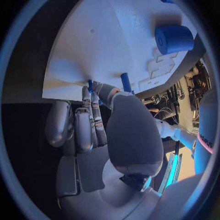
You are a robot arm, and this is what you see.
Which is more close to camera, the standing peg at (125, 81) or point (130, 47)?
point (130, 47)
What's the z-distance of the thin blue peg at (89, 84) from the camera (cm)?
12.2
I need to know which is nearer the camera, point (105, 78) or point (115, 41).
point (115, 41)
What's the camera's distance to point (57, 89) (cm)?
11.7
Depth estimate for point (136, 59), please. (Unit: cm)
10.2
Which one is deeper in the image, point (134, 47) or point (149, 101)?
point (149, 101)
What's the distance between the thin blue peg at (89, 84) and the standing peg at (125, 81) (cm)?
7.5
